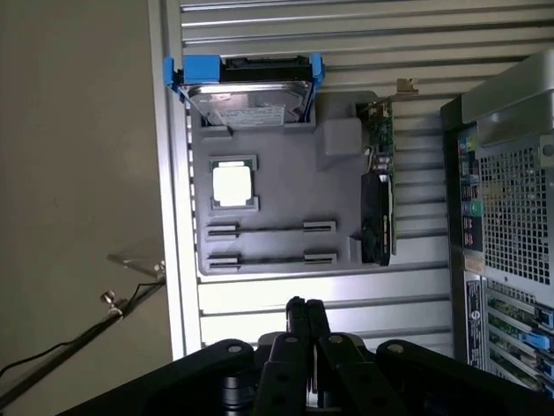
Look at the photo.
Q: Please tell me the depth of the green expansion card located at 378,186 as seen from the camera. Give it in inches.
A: 13.1
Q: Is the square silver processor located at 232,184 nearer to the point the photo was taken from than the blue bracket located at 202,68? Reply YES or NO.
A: NO
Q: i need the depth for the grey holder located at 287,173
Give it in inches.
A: 15.8
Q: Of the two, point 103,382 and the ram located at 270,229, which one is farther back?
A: point 103,382
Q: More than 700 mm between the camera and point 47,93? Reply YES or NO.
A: YES
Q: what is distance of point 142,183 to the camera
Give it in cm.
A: 125.2
